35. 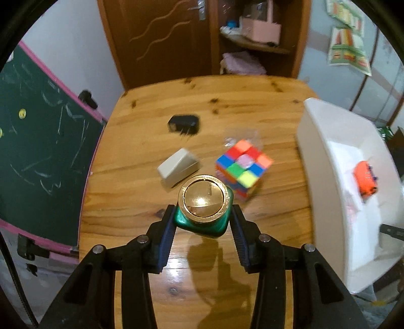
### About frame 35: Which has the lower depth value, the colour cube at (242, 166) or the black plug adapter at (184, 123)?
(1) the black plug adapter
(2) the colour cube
2

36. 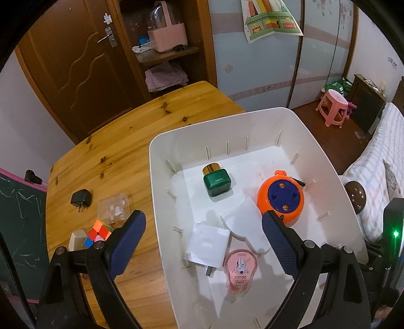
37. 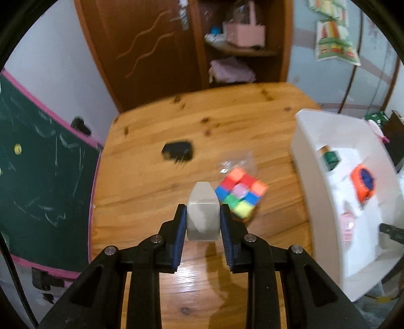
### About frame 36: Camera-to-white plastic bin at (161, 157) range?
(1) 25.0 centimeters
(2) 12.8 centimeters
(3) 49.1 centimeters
1

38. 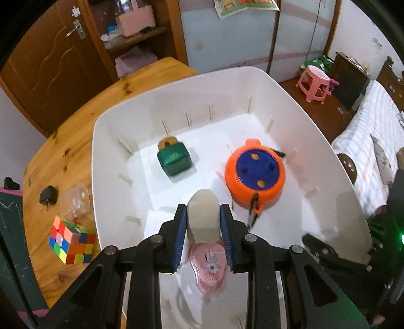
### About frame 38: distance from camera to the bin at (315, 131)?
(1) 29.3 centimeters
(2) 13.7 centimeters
2

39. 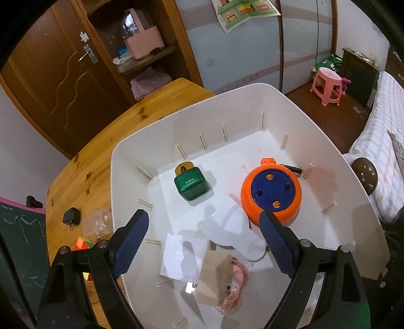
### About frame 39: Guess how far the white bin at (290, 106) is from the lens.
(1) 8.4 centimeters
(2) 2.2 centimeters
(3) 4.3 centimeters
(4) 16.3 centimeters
4

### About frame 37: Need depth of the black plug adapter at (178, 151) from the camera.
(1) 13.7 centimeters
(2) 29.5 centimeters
2

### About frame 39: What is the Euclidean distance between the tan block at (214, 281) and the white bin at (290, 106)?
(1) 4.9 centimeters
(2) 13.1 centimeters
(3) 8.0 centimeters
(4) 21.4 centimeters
4

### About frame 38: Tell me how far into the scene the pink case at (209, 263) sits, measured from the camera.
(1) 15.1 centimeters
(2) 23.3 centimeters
1

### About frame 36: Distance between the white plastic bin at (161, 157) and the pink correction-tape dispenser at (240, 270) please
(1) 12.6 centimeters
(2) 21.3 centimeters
2

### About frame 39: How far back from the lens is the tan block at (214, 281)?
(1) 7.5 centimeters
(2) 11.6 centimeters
2

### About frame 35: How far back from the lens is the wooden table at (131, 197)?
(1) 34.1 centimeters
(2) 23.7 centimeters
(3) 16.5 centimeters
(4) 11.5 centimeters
2

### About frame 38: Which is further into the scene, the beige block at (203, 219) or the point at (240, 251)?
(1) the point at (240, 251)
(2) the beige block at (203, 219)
2

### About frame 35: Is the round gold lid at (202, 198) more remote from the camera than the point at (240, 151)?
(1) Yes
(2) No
2

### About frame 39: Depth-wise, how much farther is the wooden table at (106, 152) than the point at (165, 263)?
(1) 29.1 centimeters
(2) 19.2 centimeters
2

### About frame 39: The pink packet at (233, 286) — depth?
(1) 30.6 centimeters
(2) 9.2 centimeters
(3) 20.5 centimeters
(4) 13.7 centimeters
4

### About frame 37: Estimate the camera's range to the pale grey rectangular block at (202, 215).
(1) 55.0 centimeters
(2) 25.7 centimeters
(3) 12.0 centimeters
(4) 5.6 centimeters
3

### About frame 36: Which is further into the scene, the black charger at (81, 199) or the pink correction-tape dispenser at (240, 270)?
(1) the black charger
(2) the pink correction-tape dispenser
1

